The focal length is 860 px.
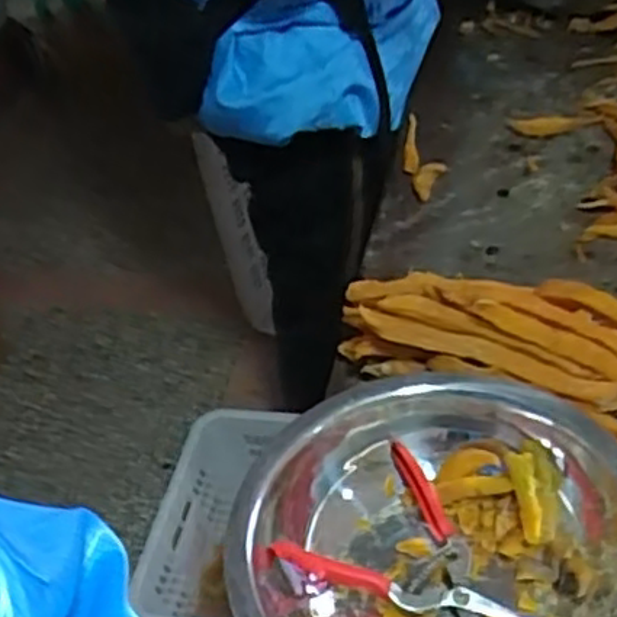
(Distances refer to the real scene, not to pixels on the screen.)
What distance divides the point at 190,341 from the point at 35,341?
360mm

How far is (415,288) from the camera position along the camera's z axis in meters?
0.660

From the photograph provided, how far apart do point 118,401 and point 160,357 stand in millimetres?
131

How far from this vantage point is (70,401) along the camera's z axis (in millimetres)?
1850

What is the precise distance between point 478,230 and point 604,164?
158 millimetres

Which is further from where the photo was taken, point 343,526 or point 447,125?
point 447,125

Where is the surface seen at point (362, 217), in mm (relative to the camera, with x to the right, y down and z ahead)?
(62, -100, 982)

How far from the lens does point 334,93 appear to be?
87.3 centimetres

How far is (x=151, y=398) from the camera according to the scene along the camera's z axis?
1.800 metres

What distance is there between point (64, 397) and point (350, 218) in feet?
3.535

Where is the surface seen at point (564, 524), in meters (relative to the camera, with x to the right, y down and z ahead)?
(0.182, 0.154, 0.588)

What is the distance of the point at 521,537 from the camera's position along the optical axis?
1.958 feet

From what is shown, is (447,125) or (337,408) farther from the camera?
(447,125)

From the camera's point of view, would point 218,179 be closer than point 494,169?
No

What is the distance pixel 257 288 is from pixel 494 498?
136.5 cm

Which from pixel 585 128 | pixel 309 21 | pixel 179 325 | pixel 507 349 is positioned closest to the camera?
pixel 507 349

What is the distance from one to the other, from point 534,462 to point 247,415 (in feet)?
2.508

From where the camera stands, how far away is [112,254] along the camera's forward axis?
2.155 meters

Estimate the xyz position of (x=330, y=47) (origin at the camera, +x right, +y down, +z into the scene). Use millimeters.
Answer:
(24, -247, 864)

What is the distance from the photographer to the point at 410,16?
3.057 ft

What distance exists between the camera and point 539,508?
600 mm

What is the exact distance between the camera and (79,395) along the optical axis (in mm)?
1864

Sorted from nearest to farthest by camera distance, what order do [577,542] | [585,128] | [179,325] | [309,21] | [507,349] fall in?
[577,542], [507,349], [309,21], [585,128], [179,325]
